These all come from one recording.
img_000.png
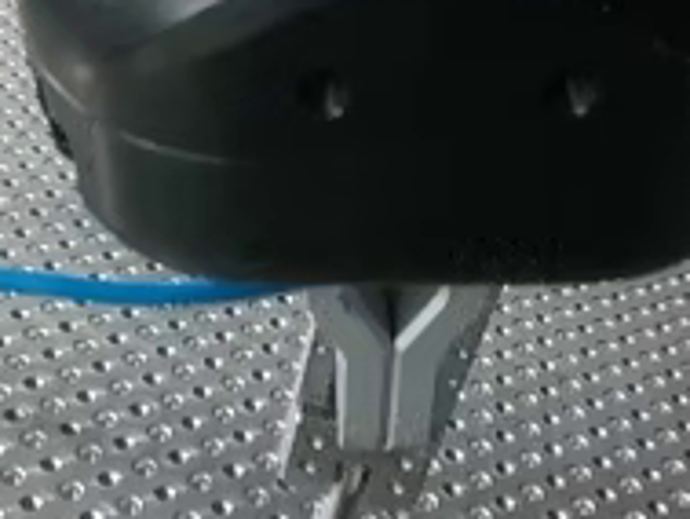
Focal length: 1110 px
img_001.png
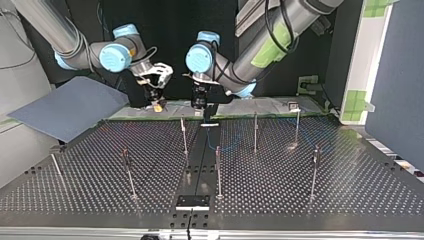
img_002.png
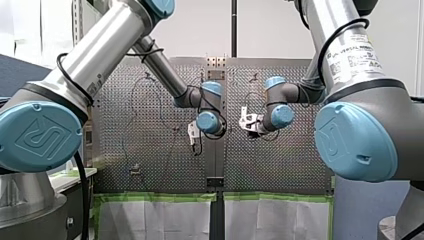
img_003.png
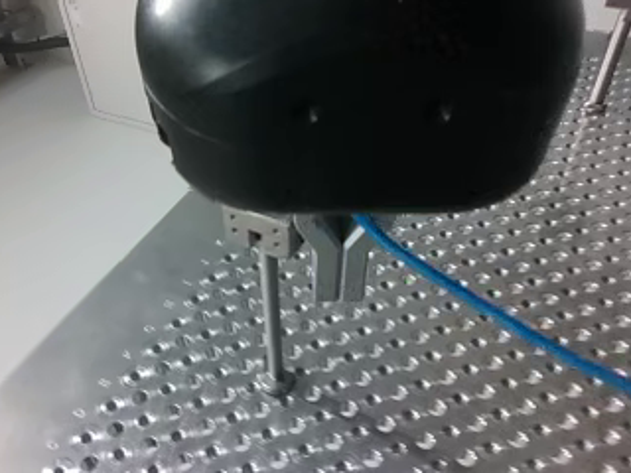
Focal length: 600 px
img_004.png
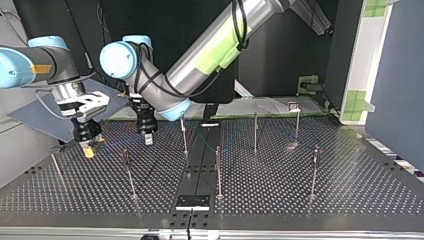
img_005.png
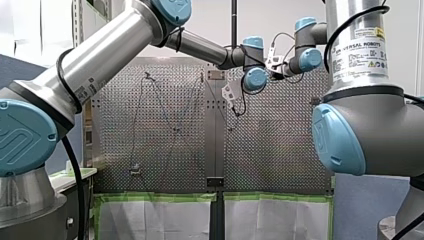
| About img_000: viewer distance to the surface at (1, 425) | 38.1 centimetres |
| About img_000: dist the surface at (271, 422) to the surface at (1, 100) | 28.0 centimetres |
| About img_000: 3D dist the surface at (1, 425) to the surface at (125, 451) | 4.4 centimetres |
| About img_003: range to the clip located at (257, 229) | 23.4 centimetres |
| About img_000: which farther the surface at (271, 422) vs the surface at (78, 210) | the surface at (78, 210) |
